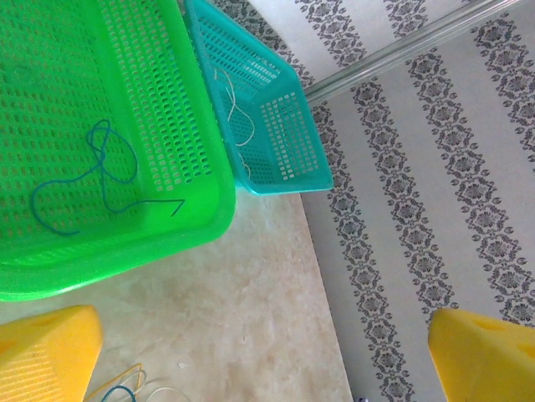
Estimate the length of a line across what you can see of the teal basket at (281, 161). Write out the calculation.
True size: about 25.8 cm
Edges: (235, 22), (288, 192)
Apparent size = sqrt((288 - 235)^2 + (192 - 22)^2) = 178 px
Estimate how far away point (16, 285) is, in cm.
15.5
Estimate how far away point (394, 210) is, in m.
0.74
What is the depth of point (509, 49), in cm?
65.1
